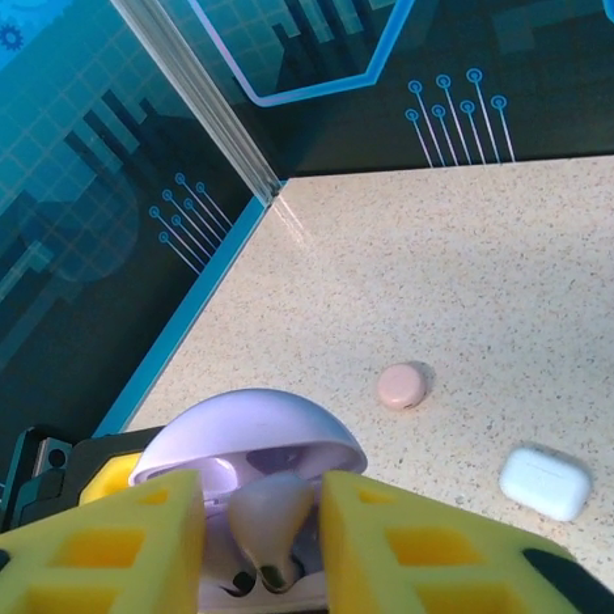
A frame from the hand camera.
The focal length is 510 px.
- Which object is physically narrower, the white rounded plastic case @ (x=546, y=482) or the earbud @ (x=265, y=509)?
- the earbud
- quick one: does the earbud @ (x=265, y=509) move right or left to get to the round pinkish plastic case @ (x=402, y=384)?
- right
- The white rounded plastic case @ (x=546, y=482): which way does the earbud @ (x=265, y=509) have to move to get there, right or left?
- right
- Would carrying the round pinkish plastic case @ (x=402, y=384) to the earbud @ (x=265, y=509) move it farther from the camera or closer to the camera?
- closer
